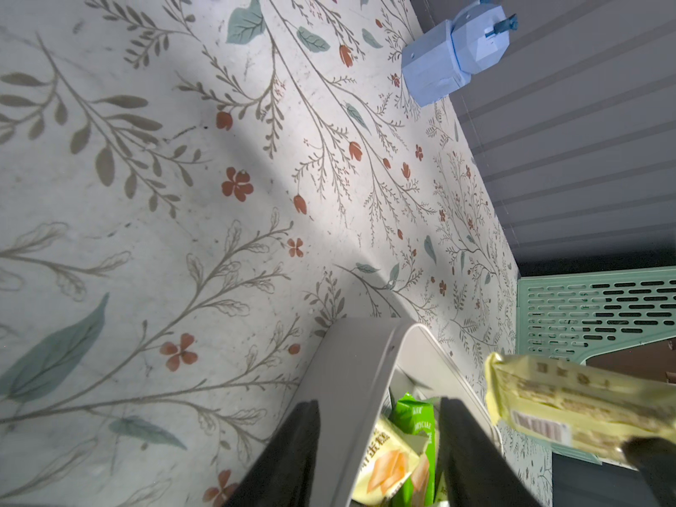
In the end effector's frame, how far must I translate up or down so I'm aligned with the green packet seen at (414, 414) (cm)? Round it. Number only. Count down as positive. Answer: 10
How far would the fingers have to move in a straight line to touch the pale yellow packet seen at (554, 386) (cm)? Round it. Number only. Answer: 9
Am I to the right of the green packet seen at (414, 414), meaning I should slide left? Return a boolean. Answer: false
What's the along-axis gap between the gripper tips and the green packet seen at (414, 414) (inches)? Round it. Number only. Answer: 3
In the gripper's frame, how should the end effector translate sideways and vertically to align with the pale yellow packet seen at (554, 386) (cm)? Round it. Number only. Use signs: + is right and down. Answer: 8, 2
